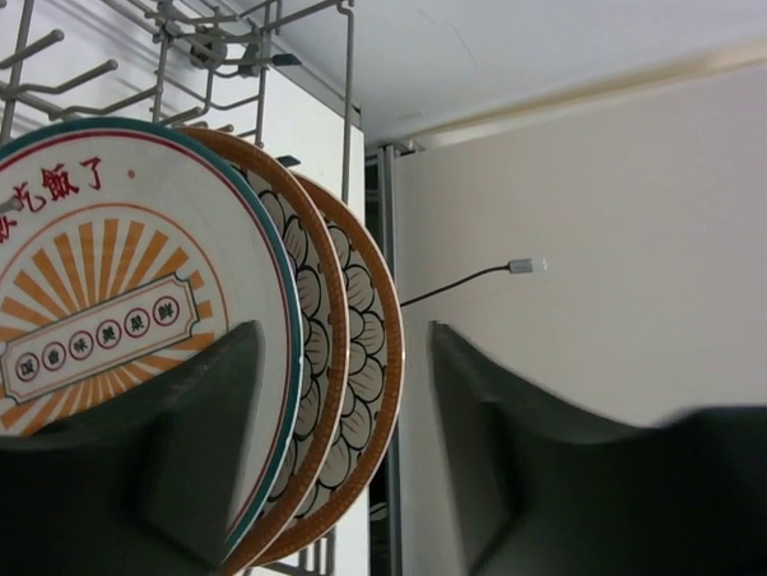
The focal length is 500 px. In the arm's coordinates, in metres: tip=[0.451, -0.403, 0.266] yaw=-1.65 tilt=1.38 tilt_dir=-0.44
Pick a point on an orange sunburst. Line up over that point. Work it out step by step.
Orange sunburst: pixel (92, 309)
Where the gripper would land: (85, 359)
Gap right in the image: about -0.002 m
Gap up in the image: about 0.021 m
Image right, in the arm's axes = (cos(yaw), sin(yaw)) = (cos(-1.65), sin(-1.65)) = (-0.079, -0.997)
Image up, in the arm's axes = (-sin(yaw), cos(yaw)) = (0.997, -0.079)
Move = gap right * image right + gap up * image up = -0.002 * (-0.079, -0.997) + 0.021 * (0.997, -0.079) = (0.021, 0.000) m
Goal = tip + move = (0.451, -0.403) + (0.021, 0.000) = (0.472, -0.403) m
Length of the move = sqrt(0.021^2 + 0.000^2) = 0.021 m
Lined up before the move (within 0.02 m)? 0.021 >= 0.02, so no
